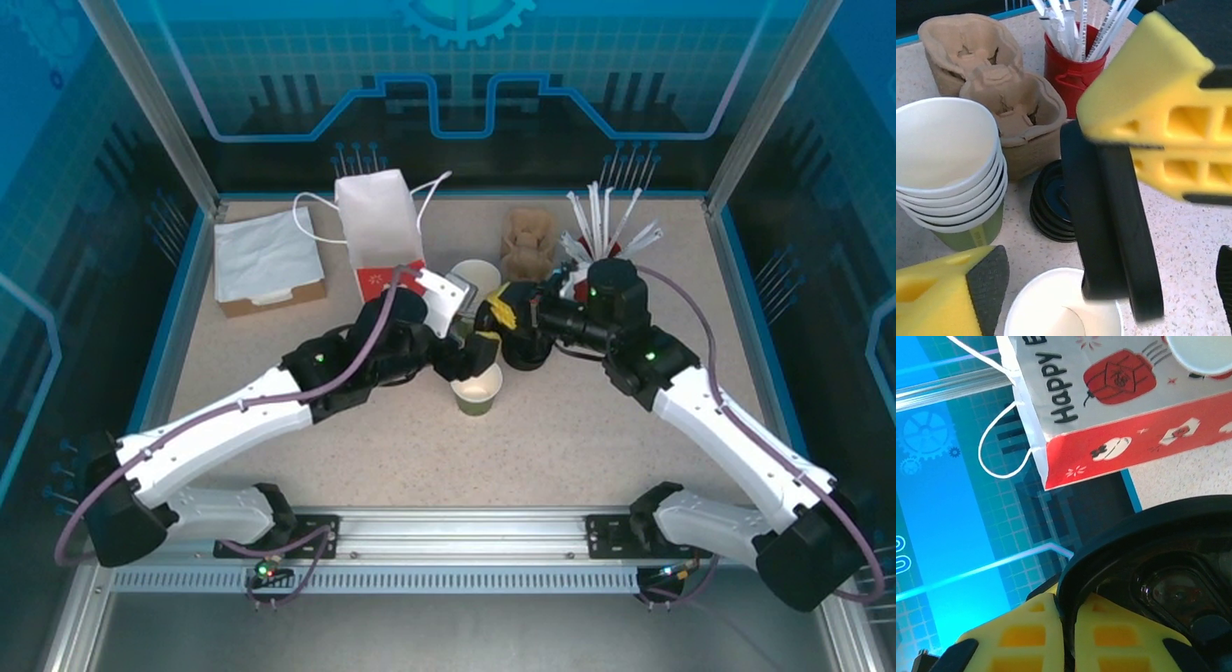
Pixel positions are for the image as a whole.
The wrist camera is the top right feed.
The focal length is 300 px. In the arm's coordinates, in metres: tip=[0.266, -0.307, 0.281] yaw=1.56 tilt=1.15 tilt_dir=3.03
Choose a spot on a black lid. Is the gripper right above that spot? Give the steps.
Black lid: at (1108, 229)
Going straight down, the gripper lands at: (1112, 261)
Offset right in the image ≈ -0.005 m
Offset up in the image ≈ 0.004 m
Image right, in the arm's axes = (cos(yaw), sin(yaw)) = (cos(1.56), sin(1.56)) = (0.011, 1.000)
Image up, in the arm's axes = (-sin(yaw), cos(yaw)) = (-1.000, 0.011)
Move = offset right × image right + offset up × image up = -0.005 × (0.011, 1.000) + 0.004 × (-1.000, 0.011) = (-0.004, -0.005) m
Target = tip + move = (0.266, -0.307) + (-0.004, -0.005) = (0.262, -0.312) m
Distance to move = √((-0.004)² + (-0.005)²) = 0.006 m
Lined up (within 0.02 m)? 0.006 < 0.02, so yes
